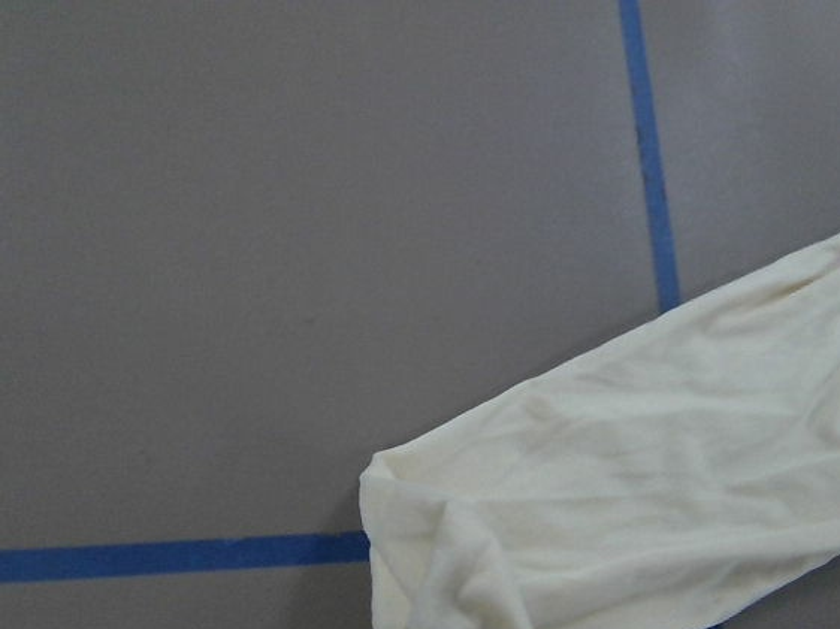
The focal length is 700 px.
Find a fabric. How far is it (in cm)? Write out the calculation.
Position in the image: (603, 511)
Opposite edges: (619, 338), (747, 604)
Apparent size = √((747 − 619)² + (604 − 338)²) = 295 px
Real size ≈ 10.4 cm
Distance = focal length × real size ÷ apparent size = 700 × 10.4 ÷ 295 = 24.7 cm
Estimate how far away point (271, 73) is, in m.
0.280
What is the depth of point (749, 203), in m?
0.306
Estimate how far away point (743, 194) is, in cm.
30.7
